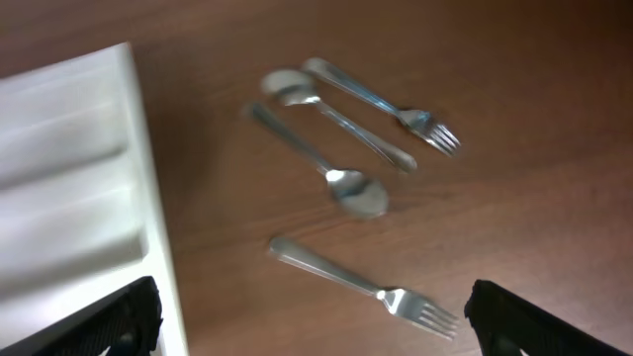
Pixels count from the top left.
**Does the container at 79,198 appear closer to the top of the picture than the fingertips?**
yes

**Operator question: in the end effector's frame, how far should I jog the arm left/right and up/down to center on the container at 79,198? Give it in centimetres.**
25.7 cm to the left / 9.4 cm down

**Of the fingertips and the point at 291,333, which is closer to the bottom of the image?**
the point at 291,333

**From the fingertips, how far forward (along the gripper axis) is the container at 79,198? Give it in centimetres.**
23.2 cm

